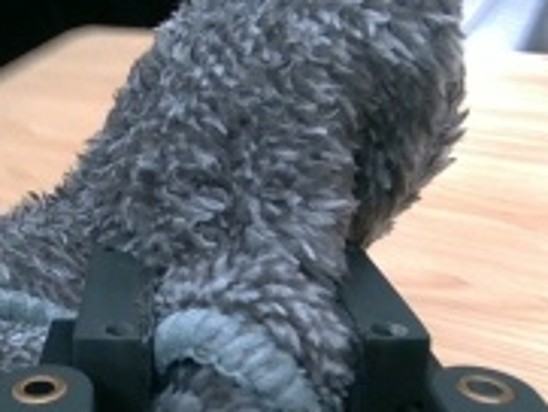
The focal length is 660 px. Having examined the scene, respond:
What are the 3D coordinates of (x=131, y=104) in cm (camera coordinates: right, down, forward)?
(-2.2, -1.5, 9.7)

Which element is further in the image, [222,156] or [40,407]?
[222,156]

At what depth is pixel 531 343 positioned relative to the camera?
0.891ft

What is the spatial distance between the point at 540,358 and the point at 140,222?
22.0 centimetres

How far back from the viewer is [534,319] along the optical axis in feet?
0.927

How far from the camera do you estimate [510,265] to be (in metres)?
0.311

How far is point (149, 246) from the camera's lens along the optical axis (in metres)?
0.087

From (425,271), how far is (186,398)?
253 millimetres

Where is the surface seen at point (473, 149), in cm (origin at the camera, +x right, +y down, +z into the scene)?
(10.9, -3.1, 39.5)

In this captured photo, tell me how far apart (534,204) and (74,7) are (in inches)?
49.48

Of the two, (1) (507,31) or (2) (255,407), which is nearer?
(2) (255,407)

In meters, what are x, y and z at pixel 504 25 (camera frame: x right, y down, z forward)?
(0.682, -0.544, 2.171)

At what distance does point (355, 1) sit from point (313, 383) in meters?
0.050

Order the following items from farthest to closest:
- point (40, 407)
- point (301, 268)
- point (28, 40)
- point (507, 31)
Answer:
point (507, 31) → point (28, 40) → point (301, 268) → point (40, 407)

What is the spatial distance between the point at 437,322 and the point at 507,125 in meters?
0.170

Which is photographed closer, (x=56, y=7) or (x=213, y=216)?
(x=213, y=216)

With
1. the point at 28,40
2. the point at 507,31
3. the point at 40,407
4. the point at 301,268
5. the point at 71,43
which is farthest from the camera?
the point at 507,31

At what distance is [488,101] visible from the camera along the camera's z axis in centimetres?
43.9

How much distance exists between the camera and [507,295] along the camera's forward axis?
0.968 feet

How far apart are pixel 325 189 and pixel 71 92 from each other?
502 mm

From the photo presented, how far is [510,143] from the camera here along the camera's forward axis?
15.52 inches

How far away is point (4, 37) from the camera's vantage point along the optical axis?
1224 mm

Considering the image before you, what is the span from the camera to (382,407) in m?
0.076
